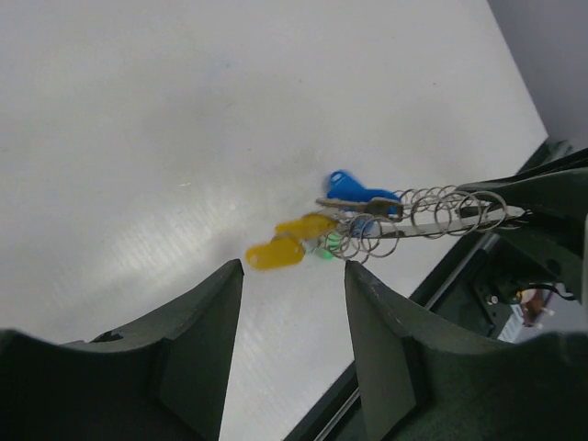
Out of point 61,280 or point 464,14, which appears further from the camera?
point 464,14

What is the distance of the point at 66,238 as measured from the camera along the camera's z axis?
247mm

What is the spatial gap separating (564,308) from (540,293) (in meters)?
0.076

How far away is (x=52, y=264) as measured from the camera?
241mm

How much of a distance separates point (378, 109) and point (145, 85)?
9.87 inches

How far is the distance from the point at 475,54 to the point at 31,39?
0.547 metres

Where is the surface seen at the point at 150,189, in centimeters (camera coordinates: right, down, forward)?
(-11.3, -2.8, 27.8)

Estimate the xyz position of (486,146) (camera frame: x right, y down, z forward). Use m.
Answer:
(0.273, -0.115, 0.514)

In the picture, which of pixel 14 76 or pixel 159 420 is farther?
pixel 14 76

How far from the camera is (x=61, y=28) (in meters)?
0.261

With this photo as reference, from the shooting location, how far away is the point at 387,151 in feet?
1.356

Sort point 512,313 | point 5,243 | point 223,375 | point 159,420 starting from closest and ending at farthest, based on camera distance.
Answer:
point 159,420 < point 223,375 < point 5,243 < point 512,313

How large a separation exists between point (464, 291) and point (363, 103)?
0.260 metres

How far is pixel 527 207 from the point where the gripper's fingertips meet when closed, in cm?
11.5

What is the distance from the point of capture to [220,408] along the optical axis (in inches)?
4.40

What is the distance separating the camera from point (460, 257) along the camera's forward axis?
46.0 centimetres

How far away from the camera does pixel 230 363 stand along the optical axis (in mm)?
125

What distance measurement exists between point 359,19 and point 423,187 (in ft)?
0.693

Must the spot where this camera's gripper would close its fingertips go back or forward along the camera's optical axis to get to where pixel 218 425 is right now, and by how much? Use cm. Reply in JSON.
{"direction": "back", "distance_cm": 4.1}

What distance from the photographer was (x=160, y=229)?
0.914 ft

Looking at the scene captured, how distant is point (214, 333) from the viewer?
0.101 m

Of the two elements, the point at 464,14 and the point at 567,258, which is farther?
the point at 464,14

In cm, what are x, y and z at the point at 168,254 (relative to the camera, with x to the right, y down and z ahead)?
(-9.9, 2.2, 27.9)

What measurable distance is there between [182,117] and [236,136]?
0.159 feet

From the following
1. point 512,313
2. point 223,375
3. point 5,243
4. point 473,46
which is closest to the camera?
point 223,375

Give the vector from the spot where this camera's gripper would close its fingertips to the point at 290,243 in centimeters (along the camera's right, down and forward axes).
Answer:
(-0.2, -0.5, 10.6)

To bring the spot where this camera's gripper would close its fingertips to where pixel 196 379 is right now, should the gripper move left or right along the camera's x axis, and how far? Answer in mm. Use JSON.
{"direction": "left", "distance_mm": 22}
